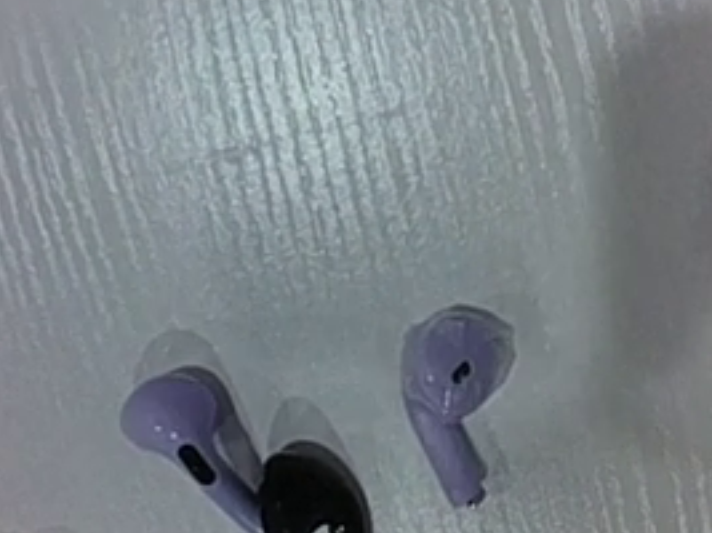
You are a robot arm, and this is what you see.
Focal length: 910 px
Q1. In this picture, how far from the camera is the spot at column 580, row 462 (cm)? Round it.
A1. 15 centimeters

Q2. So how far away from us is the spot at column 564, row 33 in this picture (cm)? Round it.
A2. 14 centimeters

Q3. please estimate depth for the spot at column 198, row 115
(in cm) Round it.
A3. 15 centimeters

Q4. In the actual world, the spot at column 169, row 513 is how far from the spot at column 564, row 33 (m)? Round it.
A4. 0.11 meters

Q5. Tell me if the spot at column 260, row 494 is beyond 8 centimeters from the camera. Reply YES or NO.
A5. YES

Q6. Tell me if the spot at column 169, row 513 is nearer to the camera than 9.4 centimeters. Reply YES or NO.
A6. NO

